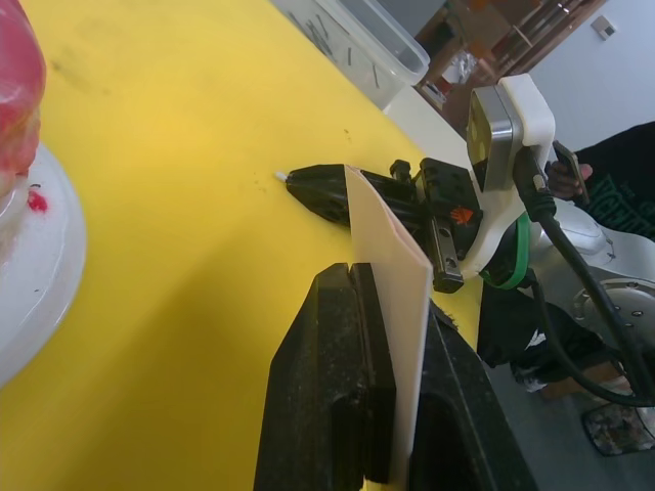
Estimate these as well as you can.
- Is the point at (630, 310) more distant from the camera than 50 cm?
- nope
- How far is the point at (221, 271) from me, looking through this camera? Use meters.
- 0.146 m
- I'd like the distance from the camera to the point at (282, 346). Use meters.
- 0.068 m
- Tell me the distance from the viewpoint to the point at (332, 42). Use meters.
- 0.355 m
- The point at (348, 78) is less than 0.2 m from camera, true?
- nope
